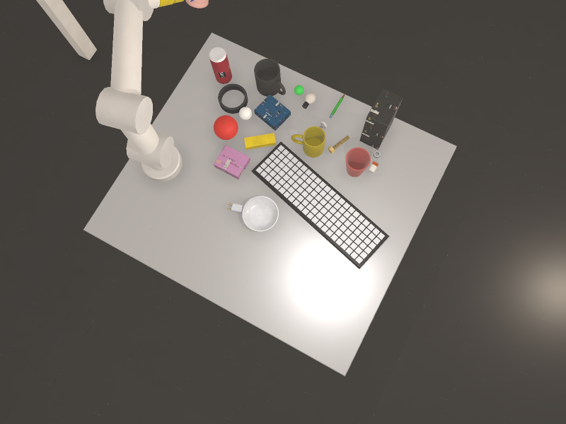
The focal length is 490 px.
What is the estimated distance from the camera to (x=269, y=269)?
140.3 centimetres

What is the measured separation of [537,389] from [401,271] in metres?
0.709

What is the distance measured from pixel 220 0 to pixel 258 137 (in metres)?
1.340

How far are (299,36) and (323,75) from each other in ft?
0.812

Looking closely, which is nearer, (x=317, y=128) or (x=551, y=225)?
(x=317, y=128)

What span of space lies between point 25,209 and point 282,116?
4.684ft

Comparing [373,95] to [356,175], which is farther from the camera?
[373,95]

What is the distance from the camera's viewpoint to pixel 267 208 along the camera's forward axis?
144.6cm

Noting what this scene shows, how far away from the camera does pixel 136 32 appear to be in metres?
1.223

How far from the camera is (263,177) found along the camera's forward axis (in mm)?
1460

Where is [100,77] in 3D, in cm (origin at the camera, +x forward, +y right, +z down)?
(240.0, -90.1, -66.6)

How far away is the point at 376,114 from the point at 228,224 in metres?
0.529

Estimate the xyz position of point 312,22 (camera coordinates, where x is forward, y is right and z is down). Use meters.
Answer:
(2.438, 0.148, -0.951)

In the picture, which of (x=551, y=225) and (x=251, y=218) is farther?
(x=551, y=225)

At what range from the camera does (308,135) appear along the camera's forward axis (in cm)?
147.0

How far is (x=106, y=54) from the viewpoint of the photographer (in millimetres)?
2432

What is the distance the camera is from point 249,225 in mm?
1420

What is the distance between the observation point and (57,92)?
93.92 inches

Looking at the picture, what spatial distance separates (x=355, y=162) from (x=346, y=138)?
0.080 metres

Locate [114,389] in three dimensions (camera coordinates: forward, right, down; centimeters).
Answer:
(202.3, -70.3, 74.2)

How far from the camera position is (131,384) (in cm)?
202.7
